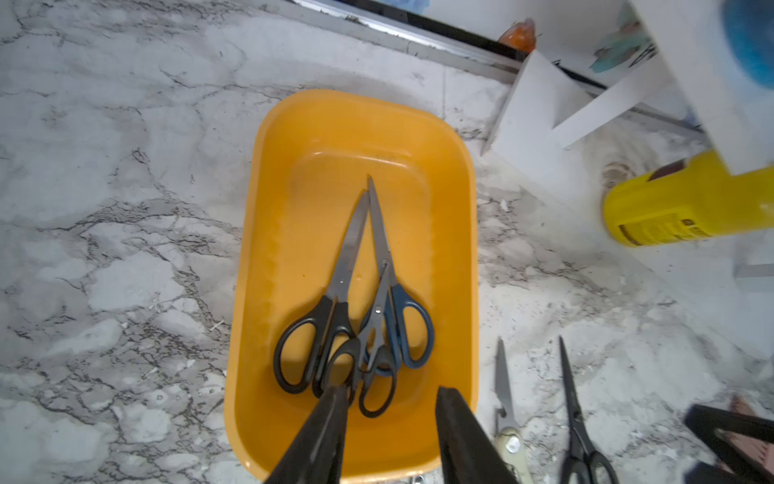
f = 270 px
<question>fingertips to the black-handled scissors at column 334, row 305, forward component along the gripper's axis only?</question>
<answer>4.9 inches</answer>
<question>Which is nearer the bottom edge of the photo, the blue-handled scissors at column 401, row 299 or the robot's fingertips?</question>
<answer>the robot's fingertips</answer>
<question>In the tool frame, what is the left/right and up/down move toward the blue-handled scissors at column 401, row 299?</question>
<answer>right by 0.4 inches, then down by 2.4 inches</answer>
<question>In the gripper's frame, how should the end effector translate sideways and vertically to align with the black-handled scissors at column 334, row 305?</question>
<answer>left by 1.9 inches, then down by 2.3 inches</answer>
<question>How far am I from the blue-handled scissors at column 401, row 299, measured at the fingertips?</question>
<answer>5.9 inches</answer>
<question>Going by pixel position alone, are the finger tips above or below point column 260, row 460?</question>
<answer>above</answer>
